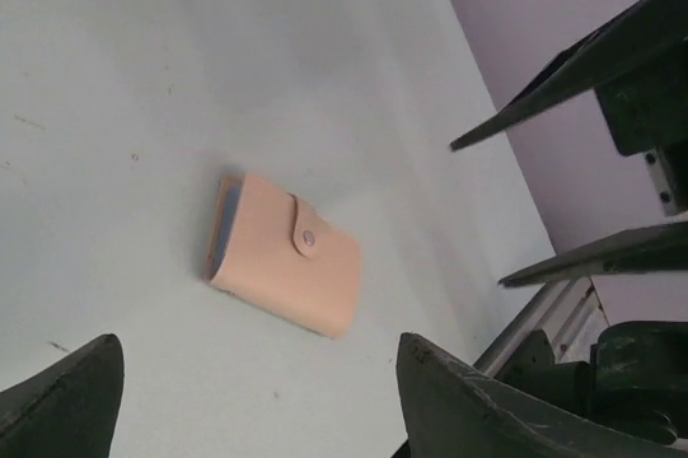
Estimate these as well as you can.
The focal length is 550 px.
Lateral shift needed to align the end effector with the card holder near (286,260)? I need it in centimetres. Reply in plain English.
I need to move sideways to line up with the card holder near (286,260), and the move is 1.6 cm right.

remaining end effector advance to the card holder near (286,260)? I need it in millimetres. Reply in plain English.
The forward distance from the fingertips along the gripper's pointing direction to the card holder near (286,260) is 142 mm.

